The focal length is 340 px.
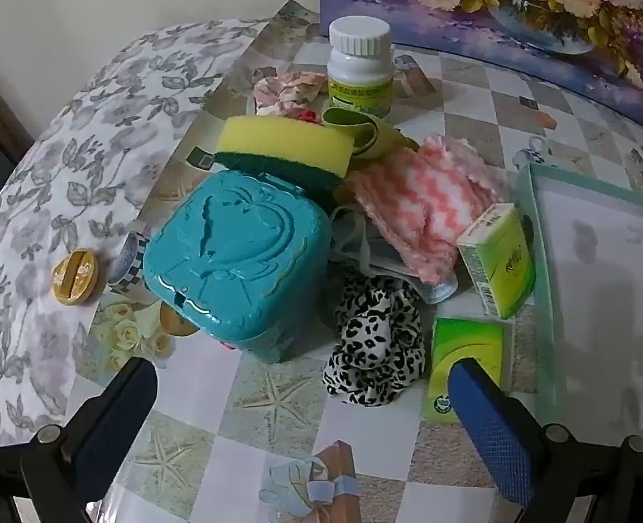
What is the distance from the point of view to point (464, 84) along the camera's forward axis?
34.1cm

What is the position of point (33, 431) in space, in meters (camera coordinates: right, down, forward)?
(-0.236, 0.142, 0.181)

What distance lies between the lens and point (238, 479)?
0.18 meters

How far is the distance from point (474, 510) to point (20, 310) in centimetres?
40.9

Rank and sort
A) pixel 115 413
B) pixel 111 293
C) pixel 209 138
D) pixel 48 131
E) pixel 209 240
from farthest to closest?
pixel 48 131 > pixel 209 138 > pixel 111 293 > pixel 209 240 > pixel 115 413

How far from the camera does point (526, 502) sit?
2.01 inches

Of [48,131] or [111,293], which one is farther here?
[48,131]

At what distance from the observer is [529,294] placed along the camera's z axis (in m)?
0.22

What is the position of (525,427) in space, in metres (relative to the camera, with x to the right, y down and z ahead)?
(0.050, 0.040, 0.066)

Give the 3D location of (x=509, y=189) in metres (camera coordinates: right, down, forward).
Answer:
(0.169, -0.063, 0.268)

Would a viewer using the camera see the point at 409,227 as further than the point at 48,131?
No

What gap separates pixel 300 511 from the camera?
16.5 centimetres

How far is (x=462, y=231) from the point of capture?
0.21 meters

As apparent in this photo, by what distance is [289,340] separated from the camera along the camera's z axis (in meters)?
0.19

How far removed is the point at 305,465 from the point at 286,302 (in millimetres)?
110

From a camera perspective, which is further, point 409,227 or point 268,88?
point 268,88

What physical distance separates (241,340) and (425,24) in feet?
1.45

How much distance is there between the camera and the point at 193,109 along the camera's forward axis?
13.43 inches

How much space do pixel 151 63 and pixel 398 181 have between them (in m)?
0.44

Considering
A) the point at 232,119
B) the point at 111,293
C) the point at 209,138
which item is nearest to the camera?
the point at 232,119

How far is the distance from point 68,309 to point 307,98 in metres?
0.30

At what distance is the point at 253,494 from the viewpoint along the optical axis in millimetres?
171

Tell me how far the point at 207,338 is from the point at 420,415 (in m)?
0.15
